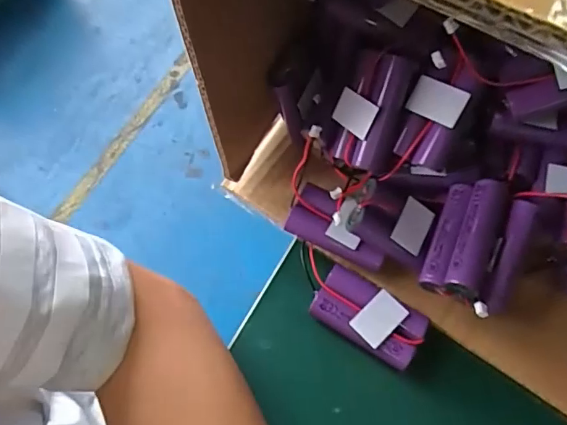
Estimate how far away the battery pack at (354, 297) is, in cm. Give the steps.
Edge pixels: (307, 254), (427, 329)
Real span ~ 8.6 cm
Apparent span = sqrt((427 - 307)**2 + (329 - 254)**2) = 142 px
Focal length ~ 480 px
Depth = focal length * real span / apparent span = 480 * 8.6 / 142 = 29.1 cm
